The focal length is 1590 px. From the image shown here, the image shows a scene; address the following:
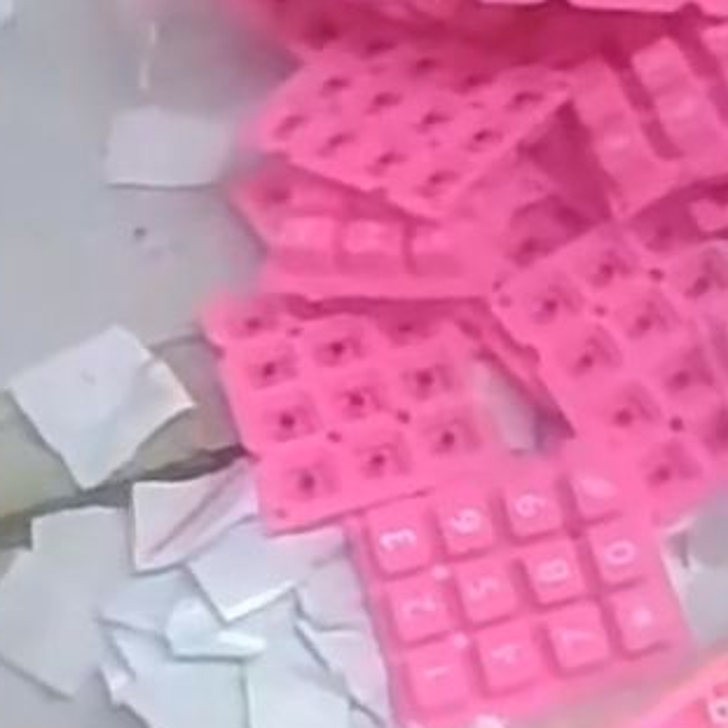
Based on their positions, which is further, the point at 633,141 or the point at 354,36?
the point at 354,36

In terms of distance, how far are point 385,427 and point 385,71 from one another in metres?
0.084

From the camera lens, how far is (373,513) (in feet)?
1.068

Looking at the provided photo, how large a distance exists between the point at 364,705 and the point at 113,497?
0.070 m

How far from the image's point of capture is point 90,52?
1.310 ft

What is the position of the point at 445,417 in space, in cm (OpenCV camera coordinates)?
(1.7, 1.1, 33.0)

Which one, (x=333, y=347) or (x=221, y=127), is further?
(x=221, y=127)

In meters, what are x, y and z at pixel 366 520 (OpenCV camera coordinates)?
(0.001, 0.032, 0.325)

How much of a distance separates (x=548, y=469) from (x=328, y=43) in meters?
0.115

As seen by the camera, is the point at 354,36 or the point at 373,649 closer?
the point at 373,649

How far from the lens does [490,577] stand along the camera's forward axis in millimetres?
318

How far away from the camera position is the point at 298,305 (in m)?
0.344

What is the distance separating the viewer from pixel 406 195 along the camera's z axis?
32.8 centimetres

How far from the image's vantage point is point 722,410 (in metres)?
0.329

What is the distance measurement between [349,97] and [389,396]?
70mm

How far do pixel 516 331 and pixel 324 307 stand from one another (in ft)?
0.137

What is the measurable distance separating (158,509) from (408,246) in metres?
0.076

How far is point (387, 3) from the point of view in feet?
1.143

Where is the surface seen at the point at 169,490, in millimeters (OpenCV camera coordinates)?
(-41, 27, 337)

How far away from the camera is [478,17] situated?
1.149 feet

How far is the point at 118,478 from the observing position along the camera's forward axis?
1.113 feet
